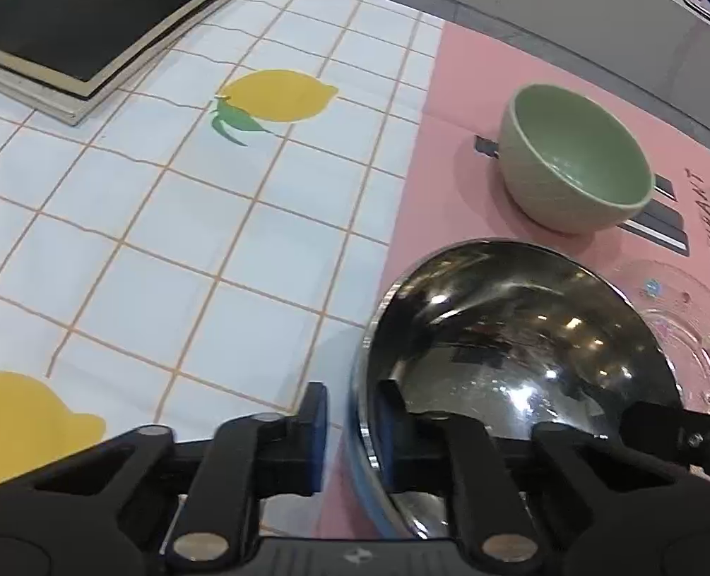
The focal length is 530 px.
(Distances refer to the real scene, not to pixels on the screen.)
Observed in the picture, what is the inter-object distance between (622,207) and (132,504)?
257 mm

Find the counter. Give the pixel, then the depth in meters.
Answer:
[143, 235], 0.233 meters

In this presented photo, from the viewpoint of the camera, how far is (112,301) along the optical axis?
0.21m

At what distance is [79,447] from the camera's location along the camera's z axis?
178 millimetres

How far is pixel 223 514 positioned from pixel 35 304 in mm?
181

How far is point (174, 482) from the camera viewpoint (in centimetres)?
8.5

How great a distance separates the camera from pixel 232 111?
287mm

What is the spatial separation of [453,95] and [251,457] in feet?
1.04

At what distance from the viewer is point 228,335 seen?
0.718ft

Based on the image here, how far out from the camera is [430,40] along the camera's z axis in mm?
379

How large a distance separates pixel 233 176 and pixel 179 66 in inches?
3.95

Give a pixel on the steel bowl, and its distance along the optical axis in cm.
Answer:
(511, 341), 20.5 cm

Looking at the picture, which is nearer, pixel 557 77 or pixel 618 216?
pixel 618 216

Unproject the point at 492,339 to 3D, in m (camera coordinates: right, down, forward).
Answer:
(0.054, 0.021, 0.204)

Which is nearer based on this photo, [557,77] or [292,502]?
[292,502]

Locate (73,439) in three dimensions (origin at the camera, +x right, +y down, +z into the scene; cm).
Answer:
(-11.0, 6.0, 17.9)

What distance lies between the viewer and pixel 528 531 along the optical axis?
0.208 feet

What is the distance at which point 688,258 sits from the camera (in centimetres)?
32.5

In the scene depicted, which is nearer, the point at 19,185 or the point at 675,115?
the point at 19,185
